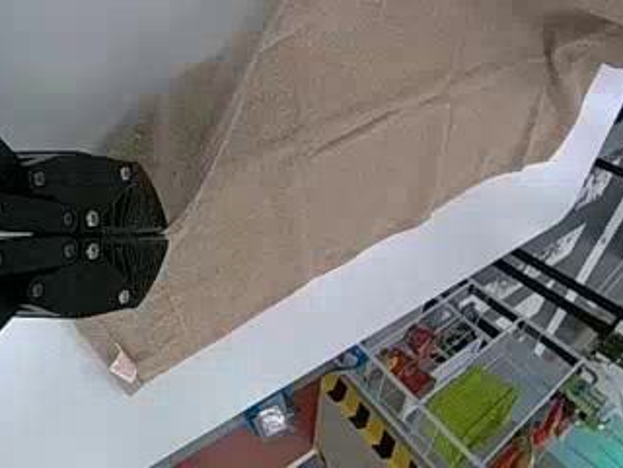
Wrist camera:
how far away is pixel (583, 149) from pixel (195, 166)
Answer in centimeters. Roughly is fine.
76

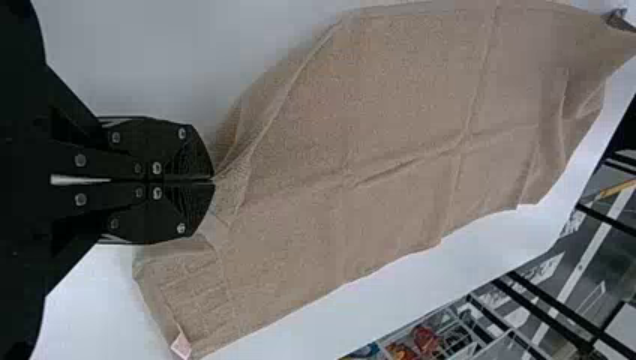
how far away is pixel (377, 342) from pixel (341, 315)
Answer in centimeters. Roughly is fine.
126

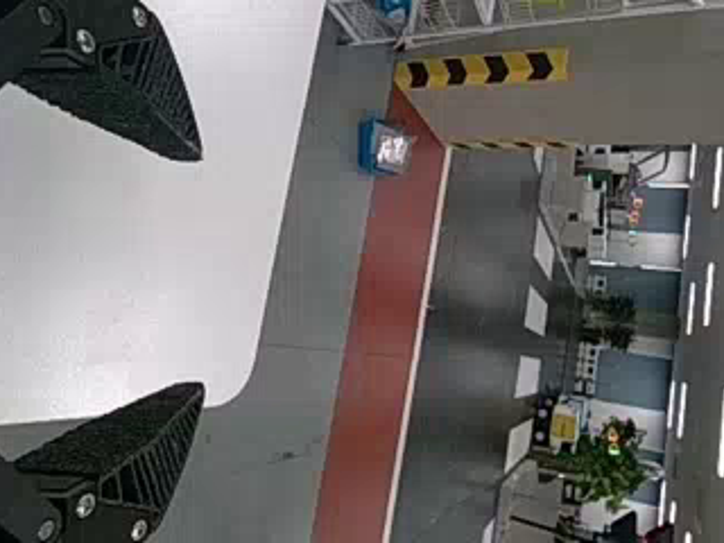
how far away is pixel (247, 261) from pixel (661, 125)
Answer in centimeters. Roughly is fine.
250

